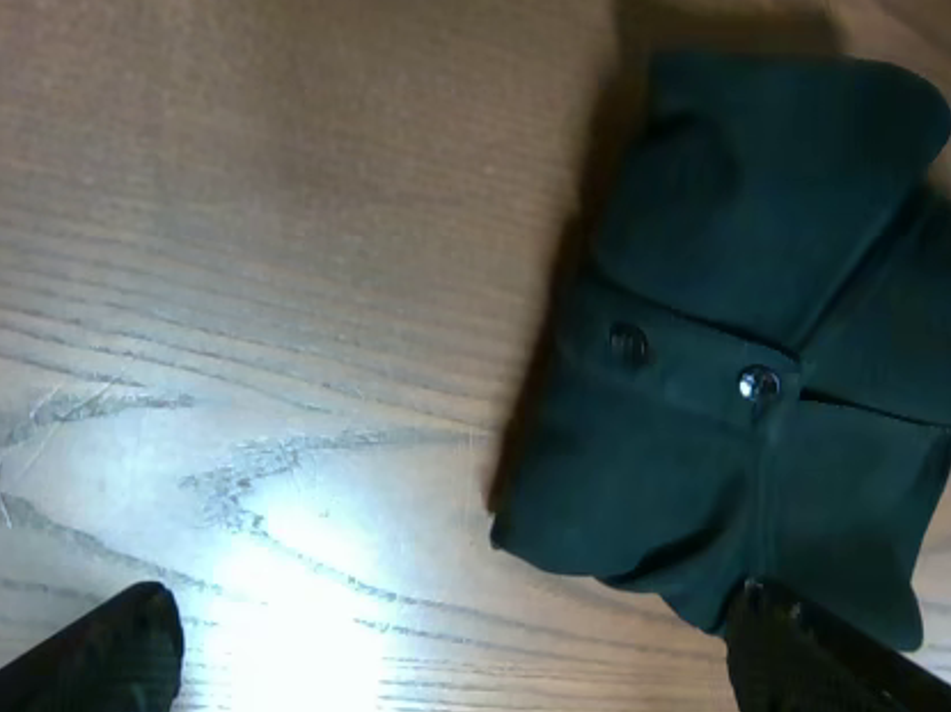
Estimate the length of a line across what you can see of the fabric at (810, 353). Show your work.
Real size: about 20.5 cm
Opposite edges: (708, 628), (914, 77)
Size in the image = sqrt((914 - 708)^2 + (628 - 77)^2) = 588 px
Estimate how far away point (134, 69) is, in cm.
23.8
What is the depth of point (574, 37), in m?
0.27
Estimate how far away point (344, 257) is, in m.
0.27
